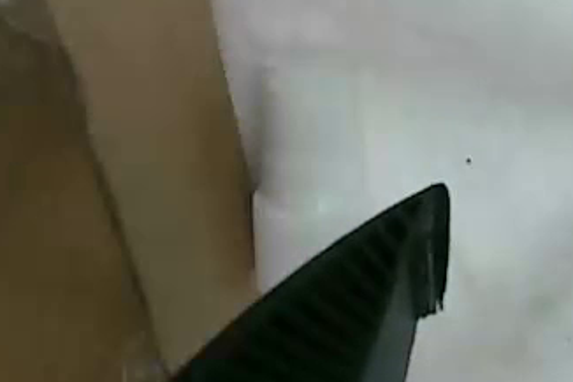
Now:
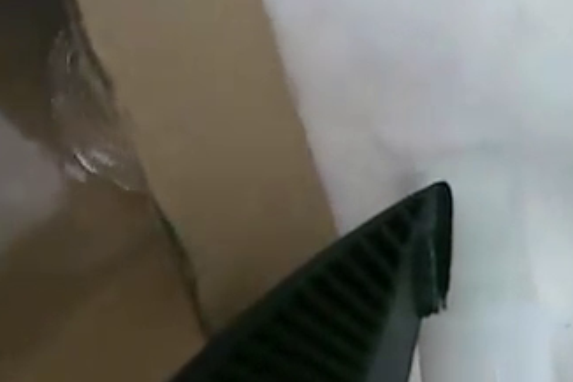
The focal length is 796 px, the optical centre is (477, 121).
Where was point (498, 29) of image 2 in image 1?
out of view
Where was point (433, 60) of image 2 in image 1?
out of view
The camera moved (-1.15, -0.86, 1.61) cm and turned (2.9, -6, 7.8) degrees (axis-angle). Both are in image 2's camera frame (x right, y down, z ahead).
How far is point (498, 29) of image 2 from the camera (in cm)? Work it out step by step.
In image 1: out of view, so can't triangulate
Estimated depth ≈ 13.7 cm
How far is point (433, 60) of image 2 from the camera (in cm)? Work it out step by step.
In image 1: out of view, so can't triangulate
Estimated depth ≈ 14.0 cm
